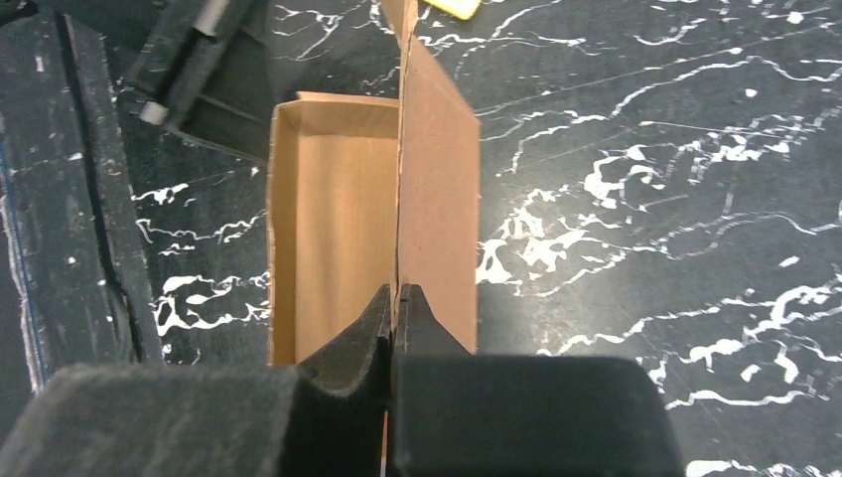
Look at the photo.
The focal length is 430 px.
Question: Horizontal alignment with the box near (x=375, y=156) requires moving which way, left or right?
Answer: left

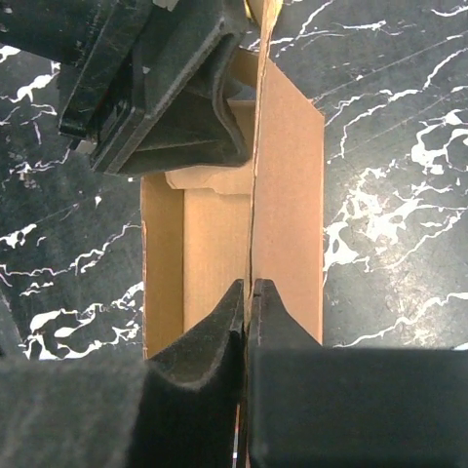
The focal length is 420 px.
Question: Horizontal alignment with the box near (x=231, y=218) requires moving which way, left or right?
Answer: left

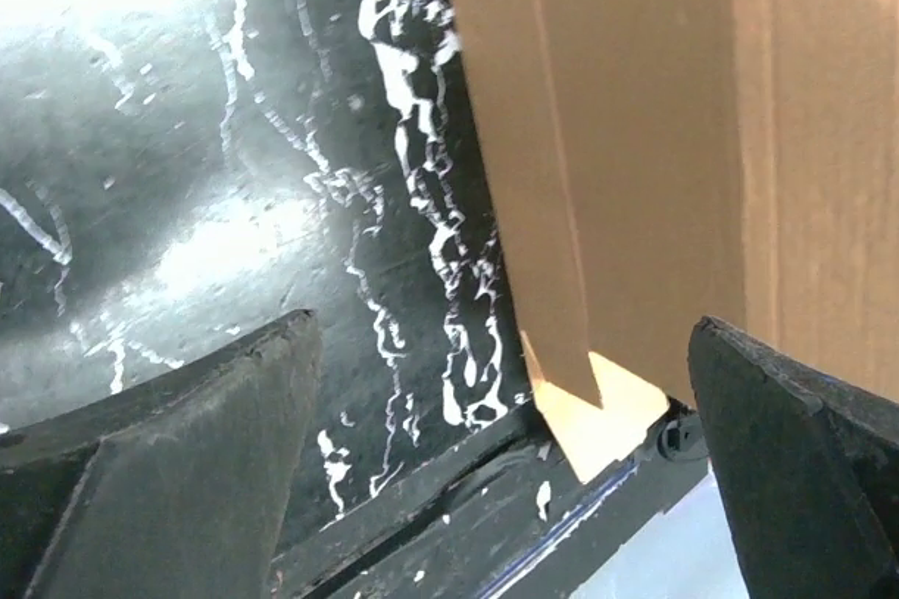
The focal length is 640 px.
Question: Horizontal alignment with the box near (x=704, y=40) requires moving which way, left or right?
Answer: right

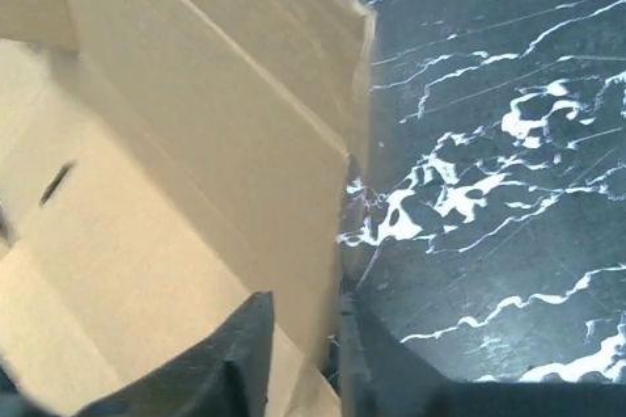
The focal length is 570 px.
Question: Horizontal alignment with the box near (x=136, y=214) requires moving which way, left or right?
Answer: left

